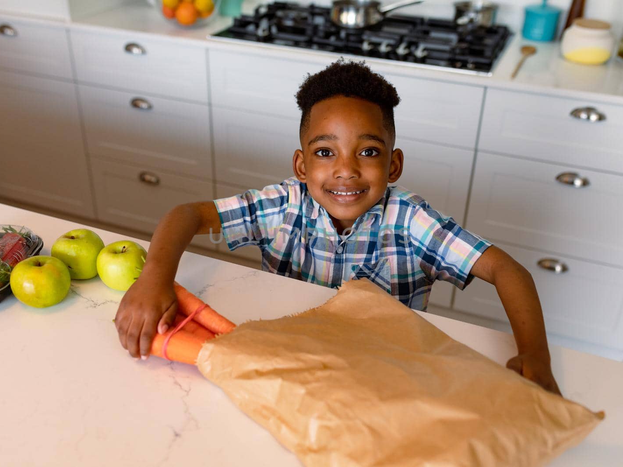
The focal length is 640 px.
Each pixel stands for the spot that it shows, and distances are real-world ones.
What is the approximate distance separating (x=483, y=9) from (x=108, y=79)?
1.34 meters

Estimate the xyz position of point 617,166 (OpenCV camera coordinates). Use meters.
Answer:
(0.86, -0.19, 1.78)

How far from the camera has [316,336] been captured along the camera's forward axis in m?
0.79

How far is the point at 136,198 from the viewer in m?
2.49

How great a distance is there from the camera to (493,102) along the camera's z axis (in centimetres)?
182

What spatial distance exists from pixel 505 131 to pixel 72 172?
5.51 feet

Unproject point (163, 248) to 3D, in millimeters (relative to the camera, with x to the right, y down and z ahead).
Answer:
(-235, 24, 1008)

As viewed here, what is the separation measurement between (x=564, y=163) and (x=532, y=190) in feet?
0.40

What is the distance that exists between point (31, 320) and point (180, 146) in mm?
1444

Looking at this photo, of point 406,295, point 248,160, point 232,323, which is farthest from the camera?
point 248,160

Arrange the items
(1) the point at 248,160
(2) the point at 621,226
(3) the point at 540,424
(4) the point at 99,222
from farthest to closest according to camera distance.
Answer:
(4) the point at 99,222 > (1) the point at 248,160 > (2) the point at 621,226 > (3) the point at 540,424

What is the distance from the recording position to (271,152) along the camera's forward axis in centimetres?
217

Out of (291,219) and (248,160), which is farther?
(248,160)

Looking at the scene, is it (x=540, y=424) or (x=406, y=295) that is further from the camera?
(x=406, y=295)

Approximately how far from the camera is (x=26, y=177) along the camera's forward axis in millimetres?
2678

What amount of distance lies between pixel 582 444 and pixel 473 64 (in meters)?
1.36

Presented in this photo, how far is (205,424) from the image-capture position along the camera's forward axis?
0.76m

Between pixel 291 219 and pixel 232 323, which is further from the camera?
pixel 291 219

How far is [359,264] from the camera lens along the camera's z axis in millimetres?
1226

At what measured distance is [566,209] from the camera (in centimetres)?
190

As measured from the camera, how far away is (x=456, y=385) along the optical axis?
0.71m

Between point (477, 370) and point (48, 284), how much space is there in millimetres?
618

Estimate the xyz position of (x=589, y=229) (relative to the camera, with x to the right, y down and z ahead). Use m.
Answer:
(0.83, -0.01, 1.90)
